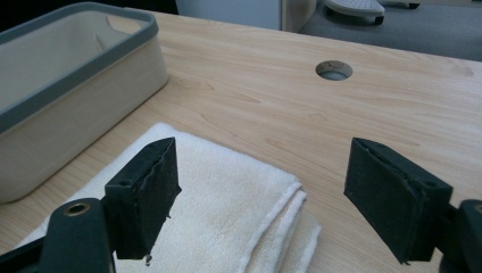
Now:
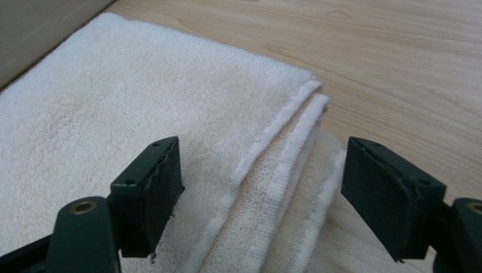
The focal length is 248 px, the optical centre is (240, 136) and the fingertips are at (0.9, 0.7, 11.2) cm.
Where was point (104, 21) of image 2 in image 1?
[160, 131]
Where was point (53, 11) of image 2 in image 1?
[112, 109]
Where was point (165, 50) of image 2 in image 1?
[203, 157]
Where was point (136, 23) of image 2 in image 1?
[184, 135]
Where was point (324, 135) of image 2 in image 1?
[306, 215]
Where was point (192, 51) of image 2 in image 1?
[221, 159]
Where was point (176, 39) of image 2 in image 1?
[210, 149]
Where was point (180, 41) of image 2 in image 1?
[212, 151]
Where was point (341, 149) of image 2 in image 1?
[317, 225]
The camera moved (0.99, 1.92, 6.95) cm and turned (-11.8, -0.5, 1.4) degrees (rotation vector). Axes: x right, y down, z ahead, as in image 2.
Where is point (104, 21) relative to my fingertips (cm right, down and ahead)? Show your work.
Match in image 1: (160, 131)
Lens distortion: small
Corrected for the turn = (160, 131) rotated by (11.8, 0.5, -1.4) degrees = (160, 81)
Disparity in y = 81 - 21 = 60 px
Pixels from centre = 81 - 136 = -55 px
Depth = (focal length × move down - pixels from centre × move ahead) / disparity = (248 × 1.92 - (-55) × 6.95) / 60 = (476.16 - (-382.25)) / 60 = 858.41 / 60 = 14.3 cm
Right of the camera ≈ -8.0 cm
Down from the camera ≈ -6.7 cm
Offset = (right, down, depth) - fingertips = (-8.0, -6.7, 14.3) - (0.9, 0.7, 11.2) = (-8.9, -7.4, 3.1) cm
Between the fingers? no
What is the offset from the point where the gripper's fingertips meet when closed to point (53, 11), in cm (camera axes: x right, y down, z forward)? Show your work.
Match in image 1: (112, 109)
Lens distortion: small
Corrected for the turn = (112, 109) rotated by (11.8, 0.5, -1.4) degrees = (108, 59)
Disparity in x = 108 - 53 = 55 px
Pixels from centre = 108 - 240 = -132 px
Depth = (focal length × move right - pixels from centre × move ahead) / disparity = (248 × 0.99 - (-132) × 6.95) / 55 = (245.52 - (-917.4)) / 55 = 1162.92 / 55 = 21.1 cm
Right of the camera = (x - centre x) × depth / focal length = (53 - 240) × 21.1 / 248 = -15.9 cm
Down from the camera = (y - centre y) × depth / focal length = (11 - 136) × 21.1 / 248 = -10.6 cm
Offset = (right, down, depth) - fingertips = (-15.9, -10.6, 21.1) - (0.9, 0.7, 11.2) = (-16.8, -11.3, 9.9) cm
Between the fingers? no
